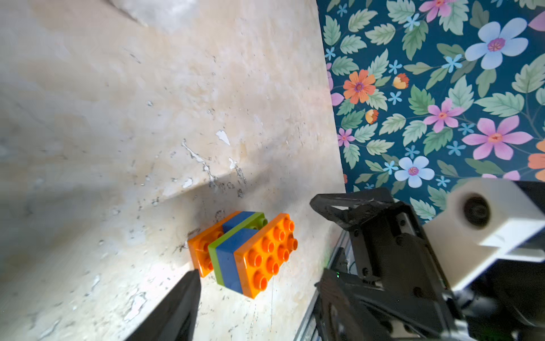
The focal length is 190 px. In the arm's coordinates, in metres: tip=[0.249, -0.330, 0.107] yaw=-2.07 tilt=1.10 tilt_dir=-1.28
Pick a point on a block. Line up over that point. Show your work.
Block: pixel (262, 255)
Spot straight below the gripper: (166, 257)
Offset right in the picture ~ 0.028 m
Offset up in the picture ~ 0.005 m
Picture right, in the arm's axes = (cos(yaw), sin(yaw)) = (cos(-2.07), sin(-2.07)) = (-0.479, -0.878)
Picture up, in the arm's axes = (-sin(yaw), cos(yaw)) = (0.878, -0.479)
Move = offset right * picture right + offset up * picture up = 0.028 * (-0.479, -0.878) + 0.005 * (0.878, -0.479) = (-0.009, -0.027) m
New position = tip + move = (0.249, -0.330) + (-0.009, -0.027) = (0.240, -0.357) m
Length of the move = sqrt((-0.009)**2 + (-0.027)**2) = 0.028 m
Lined up before the move (within 0.02 m)? 0.028 >= 0.02, so no
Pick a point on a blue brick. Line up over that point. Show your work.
Blue brick: pixel (239, 238)
Spot straight below the gripper: (166, 257)
Offset right in the picture ~ 0.029 m
Offset up in the picture ~ 0.014 m
Picture right, in the arm's axes = (cos(yaw), sin(yaw)) = (cos(-2.07), sin(-2.07)) = (-0.479, -0.878)
Picture up, in the arm's axes = (-sin(yaw), cos(yaw)) = (0.878, -0.479)
Move = offset right * picture right + offset up * picture up = 0.029 * (-0.479, -0.878) + 0.014 * (0.878, -0.479) = (-0.002, -0.032) m
New position = tip + move = (0.249, -0.330) + (-0.002, -0.032) = (0.247, -0.362) m
Length of the move = sqrt((-0.002)**2 + (-0.032)**2) = 0.032 m
Lined up before the move (within 0.02 m)? 0.032 >= 0.02, so no
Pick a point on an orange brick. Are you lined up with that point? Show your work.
Orange brick: pixel (199, 243)
Spot straight below the gripper: (166, 257)
Offset right in the picture ~ 0.022 m
Offset up in the picture ~ 0.008 m
Picture right, in the arm's axes = (cos(yaw), sin(yaw)) = (cos(-2.07), sin(-2.07)) = (-0.479, -0.878)
Picture up, in the arm's axes = (-sin(yaw), cos(yaw)) = (0.878, -0.479)
Move = offset right * picture right + offset up * picture up = 0.022 * (-0.479, -0.878) + 0.008 * (0.878, -0.479) = (-0.004, -0.023) m
New position = tip + move = (0.249, -0.330) + (-0.004, -0.023) = (0.245, -0.353) m
Length of the move = sqrt((-0.004)**2 + (-0.023)**2) = 0.023 m
Lined up (within 0.02 m)? 0.023 >= 0.02, so no
